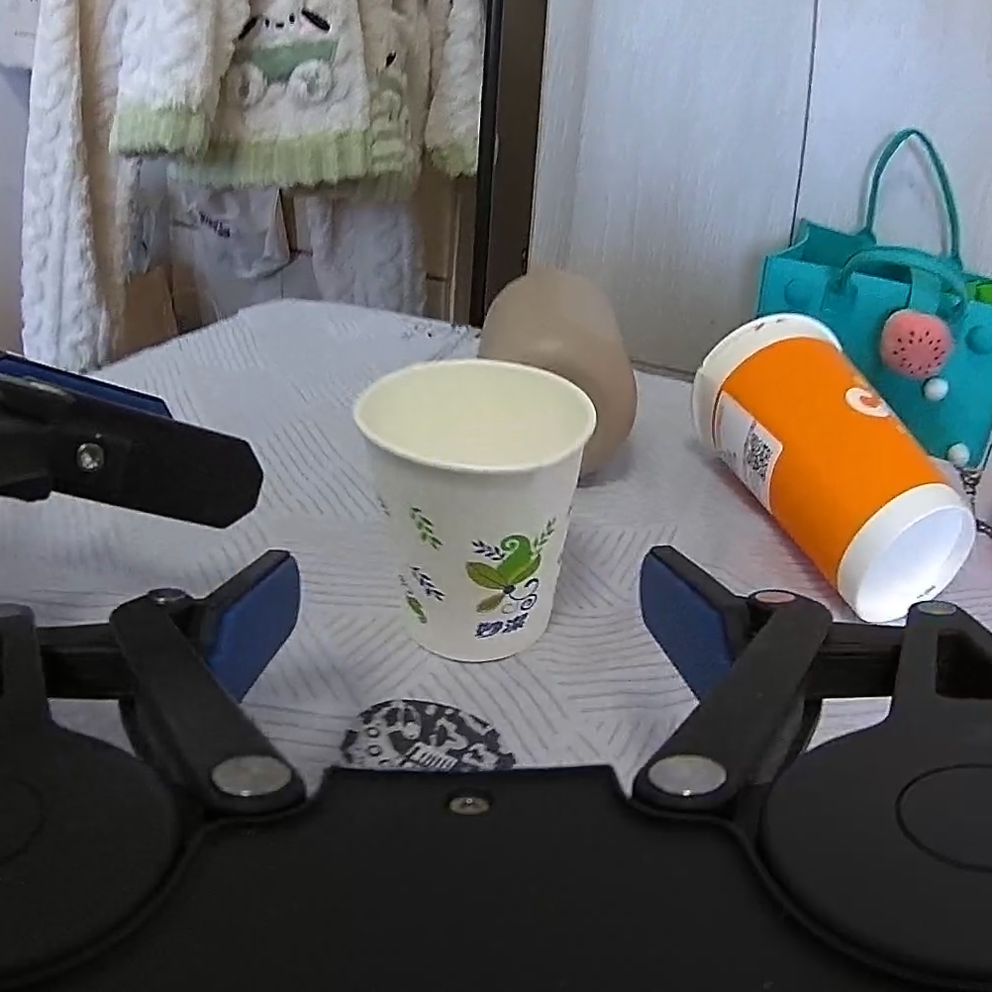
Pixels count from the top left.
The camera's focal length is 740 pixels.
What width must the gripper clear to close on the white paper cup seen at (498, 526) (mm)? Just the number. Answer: 55
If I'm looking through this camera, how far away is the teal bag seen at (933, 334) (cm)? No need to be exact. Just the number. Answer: 63
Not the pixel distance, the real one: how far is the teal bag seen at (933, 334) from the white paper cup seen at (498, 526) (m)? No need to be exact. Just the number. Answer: 0.63
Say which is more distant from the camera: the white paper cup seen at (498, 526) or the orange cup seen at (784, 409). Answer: orange cup
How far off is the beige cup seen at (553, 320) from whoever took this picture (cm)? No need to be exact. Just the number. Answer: 33
